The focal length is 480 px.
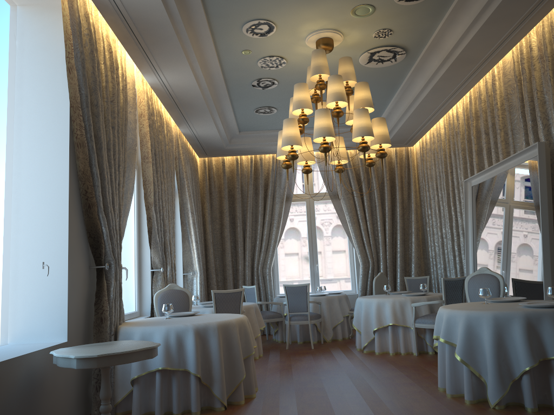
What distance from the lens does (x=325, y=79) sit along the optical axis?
6099mm

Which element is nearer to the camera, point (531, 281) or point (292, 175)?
point (531, 281)

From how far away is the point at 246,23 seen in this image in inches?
230

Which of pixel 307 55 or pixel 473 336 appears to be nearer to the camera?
pixel 473 336

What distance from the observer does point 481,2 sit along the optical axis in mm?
5399

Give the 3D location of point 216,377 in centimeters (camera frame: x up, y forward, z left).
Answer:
(-165, 463, 59)

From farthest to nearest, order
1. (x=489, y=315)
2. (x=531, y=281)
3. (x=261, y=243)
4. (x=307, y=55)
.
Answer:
(x=261, y=243) → (x=307, y=55) → (x=531, y=281) → (x=489, y=315)

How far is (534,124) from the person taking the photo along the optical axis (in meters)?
6.10

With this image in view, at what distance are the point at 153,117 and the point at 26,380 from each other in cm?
455

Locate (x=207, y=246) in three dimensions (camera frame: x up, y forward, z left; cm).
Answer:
(-88, 1072, 155)

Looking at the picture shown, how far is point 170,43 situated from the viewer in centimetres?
571

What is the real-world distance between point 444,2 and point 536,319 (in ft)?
12.1

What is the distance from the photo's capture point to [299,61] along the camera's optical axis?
6.97 metres

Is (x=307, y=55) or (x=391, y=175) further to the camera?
(x=391, y=175)

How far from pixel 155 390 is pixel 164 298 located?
6.03 feet

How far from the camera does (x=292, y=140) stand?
569cm

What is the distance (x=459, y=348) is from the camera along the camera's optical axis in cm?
449

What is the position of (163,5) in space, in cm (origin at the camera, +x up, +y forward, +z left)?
(207, 492, 117)

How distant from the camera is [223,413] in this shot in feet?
14.7

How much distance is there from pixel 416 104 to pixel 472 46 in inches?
85.4

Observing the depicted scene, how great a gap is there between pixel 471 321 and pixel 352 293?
6.63 m

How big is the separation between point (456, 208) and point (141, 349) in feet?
22.4

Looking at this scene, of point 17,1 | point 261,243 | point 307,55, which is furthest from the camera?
point 261,243
